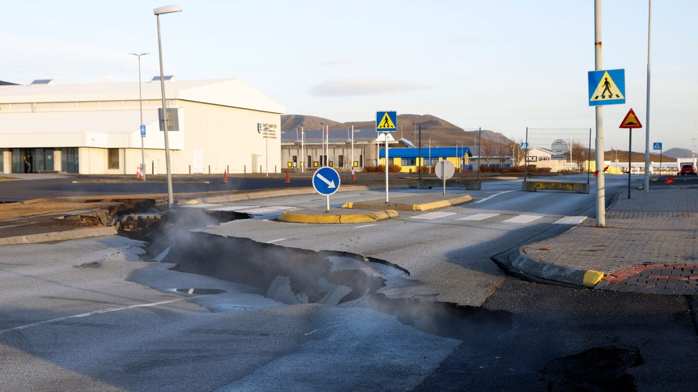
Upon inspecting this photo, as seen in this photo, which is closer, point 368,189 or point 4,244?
point 4,244

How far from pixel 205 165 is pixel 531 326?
233 feet

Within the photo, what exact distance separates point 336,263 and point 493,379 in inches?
214

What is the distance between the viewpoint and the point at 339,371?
480 centimetres

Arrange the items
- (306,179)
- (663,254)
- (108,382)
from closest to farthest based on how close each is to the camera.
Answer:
(108,382) < (663,254) < (306,179)

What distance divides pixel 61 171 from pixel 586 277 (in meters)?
65.6

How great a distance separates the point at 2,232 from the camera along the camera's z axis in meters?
13.5

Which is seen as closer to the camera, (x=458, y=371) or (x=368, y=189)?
(x=458, y=371)

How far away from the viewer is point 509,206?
2125 cm

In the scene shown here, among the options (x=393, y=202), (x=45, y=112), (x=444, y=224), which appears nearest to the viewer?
(x=444, y=224)

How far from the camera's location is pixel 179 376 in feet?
15.6

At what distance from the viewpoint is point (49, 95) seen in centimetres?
7480

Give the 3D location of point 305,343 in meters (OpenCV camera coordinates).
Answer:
(-0.38, 1.29, 5.59)

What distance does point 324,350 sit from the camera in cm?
535

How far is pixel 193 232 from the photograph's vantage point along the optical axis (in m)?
14.0

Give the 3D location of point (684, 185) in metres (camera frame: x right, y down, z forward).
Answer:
(18.84, -0.61, 36.01)

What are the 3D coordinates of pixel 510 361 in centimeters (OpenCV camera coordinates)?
(127, 130, 502)

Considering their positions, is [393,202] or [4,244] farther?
[393,202]

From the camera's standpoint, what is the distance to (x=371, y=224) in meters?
15.4

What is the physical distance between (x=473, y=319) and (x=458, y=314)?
245 millimetres

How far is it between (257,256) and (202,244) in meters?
2.04

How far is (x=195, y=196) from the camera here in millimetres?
24575

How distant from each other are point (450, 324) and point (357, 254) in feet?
14.3
